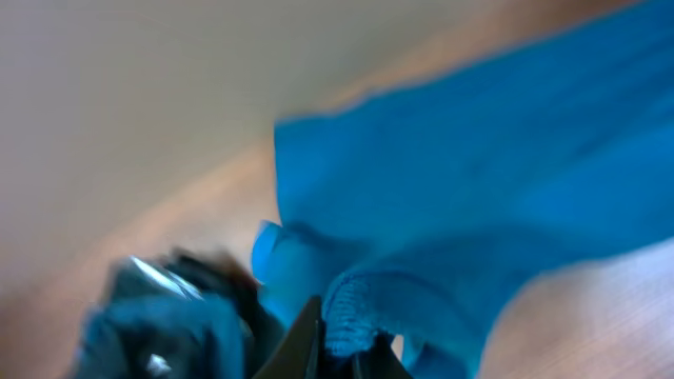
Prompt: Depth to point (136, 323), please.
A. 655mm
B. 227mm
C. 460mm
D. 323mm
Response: C

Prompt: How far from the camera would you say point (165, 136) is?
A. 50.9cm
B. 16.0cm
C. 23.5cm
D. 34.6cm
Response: A

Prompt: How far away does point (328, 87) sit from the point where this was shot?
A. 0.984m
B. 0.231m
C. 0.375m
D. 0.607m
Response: D

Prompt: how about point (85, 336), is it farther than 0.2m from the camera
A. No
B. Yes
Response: B

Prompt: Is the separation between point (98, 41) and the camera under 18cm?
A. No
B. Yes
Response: A

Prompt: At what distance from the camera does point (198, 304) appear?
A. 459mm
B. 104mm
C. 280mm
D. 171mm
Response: A

